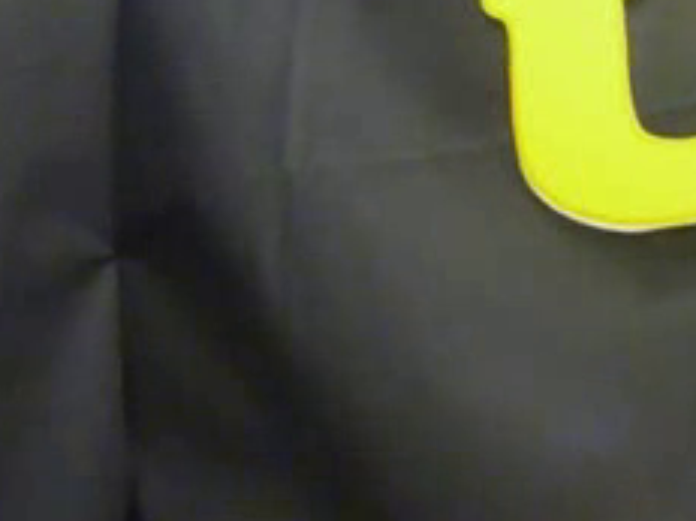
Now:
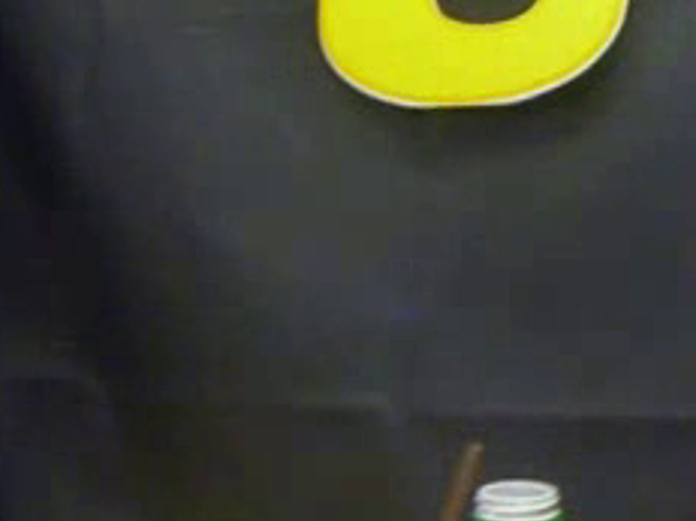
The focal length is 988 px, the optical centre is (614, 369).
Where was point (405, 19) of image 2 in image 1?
[610, 142]
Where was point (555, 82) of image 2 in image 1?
out of view
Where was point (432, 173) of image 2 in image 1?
[663, 294]
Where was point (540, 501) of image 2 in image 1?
out of view
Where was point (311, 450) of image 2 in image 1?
out of view
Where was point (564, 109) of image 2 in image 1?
out of view
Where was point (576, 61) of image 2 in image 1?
out of view
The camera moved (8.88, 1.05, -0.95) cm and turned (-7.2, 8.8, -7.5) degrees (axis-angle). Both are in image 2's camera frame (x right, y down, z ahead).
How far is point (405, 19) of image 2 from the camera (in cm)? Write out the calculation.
Match in image 1: (610, 142)
Lens distortion: too large to triangulate
Depth: about 80.1 cm
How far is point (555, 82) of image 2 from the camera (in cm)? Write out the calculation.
Match in image 1: out of view, so can't triangulate
Depth: about 77.5 cm
